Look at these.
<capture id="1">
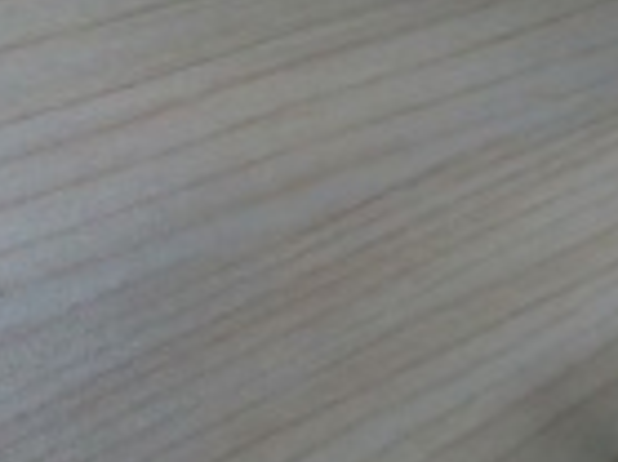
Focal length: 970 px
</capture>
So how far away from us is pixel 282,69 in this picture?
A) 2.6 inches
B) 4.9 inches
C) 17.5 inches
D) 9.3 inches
B
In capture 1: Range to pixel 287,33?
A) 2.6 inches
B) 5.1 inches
B
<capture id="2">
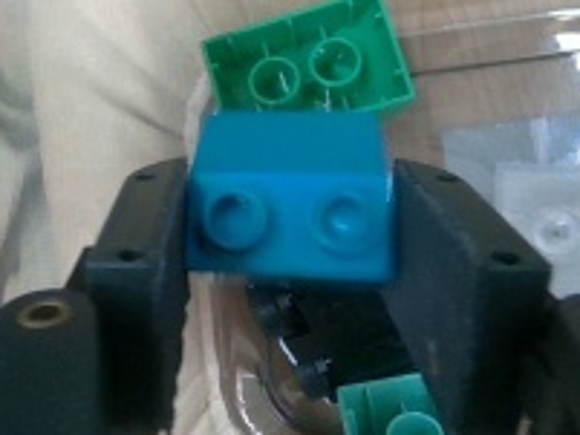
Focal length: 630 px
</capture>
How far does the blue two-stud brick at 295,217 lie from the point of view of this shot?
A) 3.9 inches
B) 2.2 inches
A
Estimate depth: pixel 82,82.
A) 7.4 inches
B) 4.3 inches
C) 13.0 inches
A
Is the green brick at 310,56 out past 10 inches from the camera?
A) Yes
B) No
B
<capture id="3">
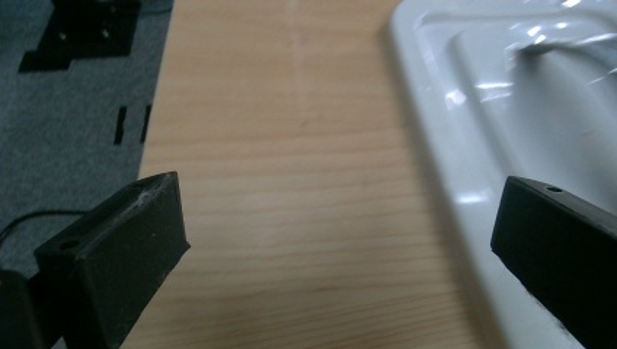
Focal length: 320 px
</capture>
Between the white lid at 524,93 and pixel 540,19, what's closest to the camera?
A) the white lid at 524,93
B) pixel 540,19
A
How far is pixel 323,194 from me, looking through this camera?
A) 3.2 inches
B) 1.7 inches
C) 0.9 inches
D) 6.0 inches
D
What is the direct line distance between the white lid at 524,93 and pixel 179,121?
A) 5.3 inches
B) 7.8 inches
B
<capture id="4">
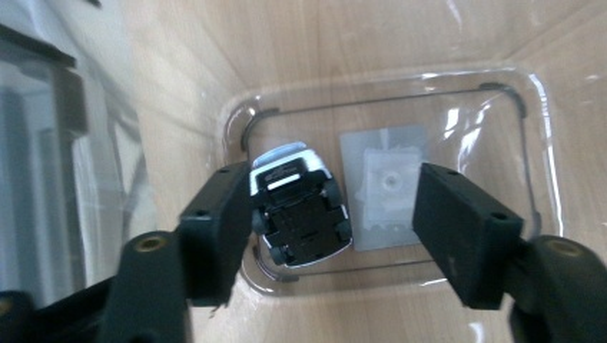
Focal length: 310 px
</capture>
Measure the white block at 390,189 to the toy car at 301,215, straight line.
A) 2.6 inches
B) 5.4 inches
A
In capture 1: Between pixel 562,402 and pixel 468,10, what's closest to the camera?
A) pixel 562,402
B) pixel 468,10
A
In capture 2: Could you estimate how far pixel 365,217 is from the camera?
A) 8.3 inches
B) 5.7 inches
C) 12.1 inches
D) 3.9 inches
D
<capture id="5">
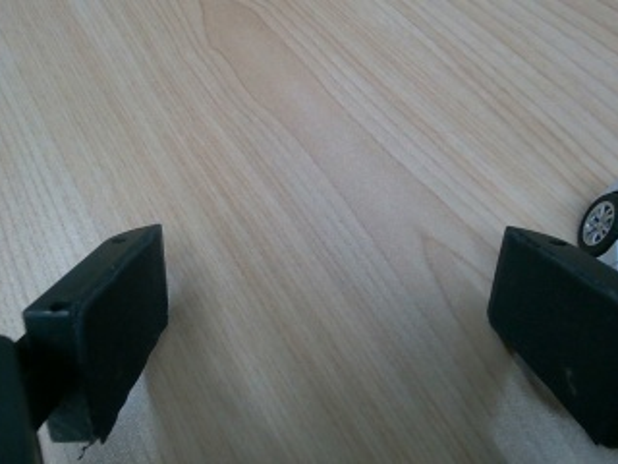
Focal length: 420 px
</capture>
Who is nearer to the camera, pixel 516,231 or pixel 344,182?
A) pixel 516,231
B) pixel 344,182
A
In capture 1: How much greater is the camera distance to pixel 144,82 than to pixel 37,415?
0.9 inches.
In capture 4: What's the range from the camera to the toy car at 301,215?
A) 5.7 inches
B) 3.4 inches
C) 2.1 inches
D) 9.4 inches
A
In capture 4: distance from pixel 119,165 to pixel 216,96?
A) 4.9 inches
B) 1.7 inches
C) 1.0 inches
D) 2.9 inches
D
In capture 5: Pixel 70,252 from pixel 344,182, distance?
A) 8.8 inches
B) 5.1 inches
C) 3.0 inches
C
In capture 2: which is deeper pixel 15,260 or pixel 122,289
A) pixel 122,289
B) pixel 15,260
B
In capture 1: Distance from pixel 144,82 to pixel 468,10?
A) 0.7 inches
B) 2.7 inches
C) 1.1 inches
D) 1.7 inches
D
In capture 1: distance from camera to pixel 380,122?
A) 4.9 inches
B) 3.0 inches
A
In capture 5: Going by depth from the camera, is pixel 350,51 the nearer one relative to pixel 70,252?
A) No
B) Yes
A
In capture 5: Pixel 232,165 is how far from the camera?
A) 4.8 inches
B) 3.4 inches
A
